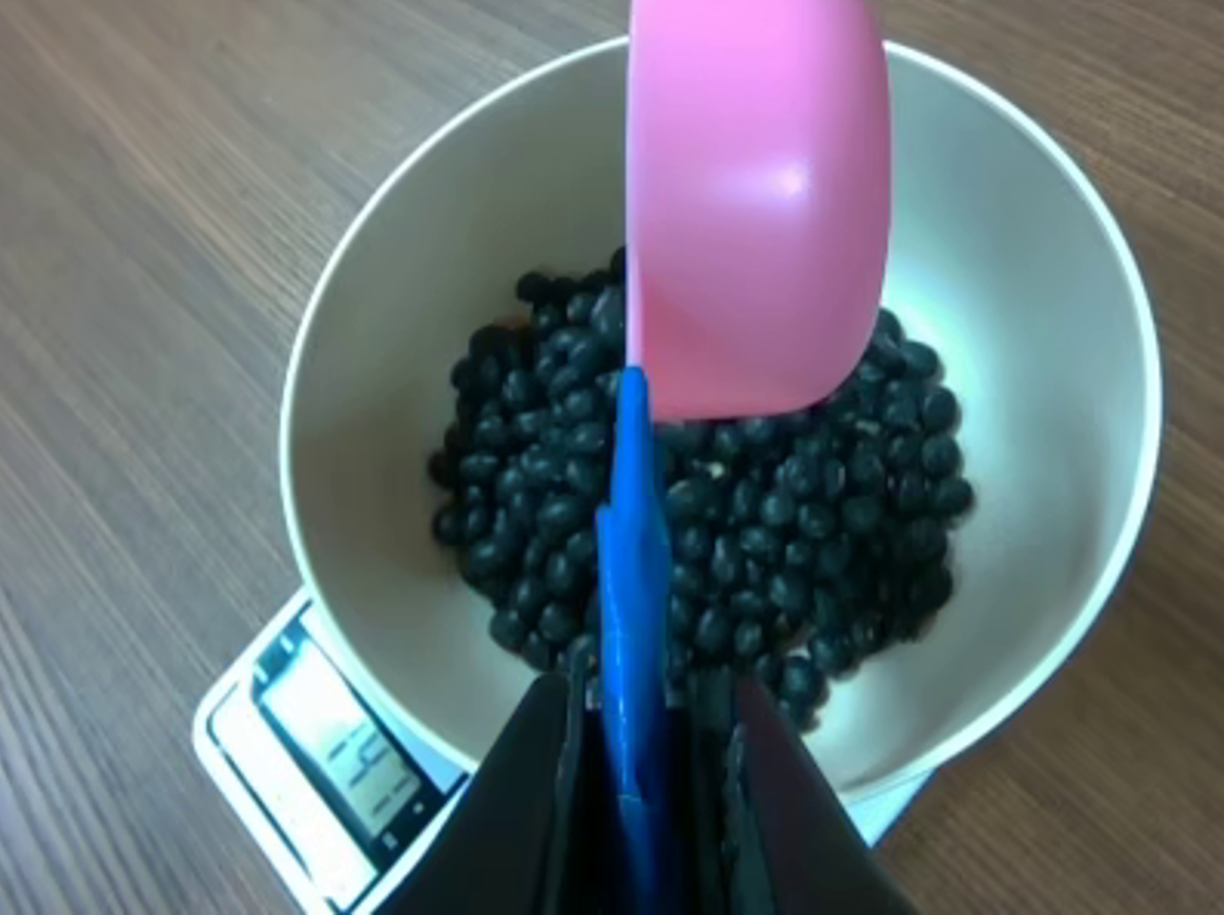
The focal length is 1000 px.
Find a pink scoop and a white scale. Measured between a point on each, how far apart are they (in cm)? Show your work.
Pink scoop: pixel (759, 112), depth ≈ 13.0 cm
White scale: pixel (340, 790), depth ≈ 25.1 cm
Gap in the image plane ≈ 16.9 cm
Depth gap = 25.1 - 13.0 = 12.1 cm
Straight-line distance = √(gap in the image plane² + depth gap²) = √(16.9² + 12.1²) = 20.8 cm
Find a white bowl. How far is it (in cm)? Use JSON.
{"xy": [1012, 272], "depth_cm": 21.7}
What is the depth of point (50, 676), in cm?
30.1
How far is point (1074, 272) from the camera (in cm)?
19.6
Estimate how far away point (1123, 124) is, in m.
0.312
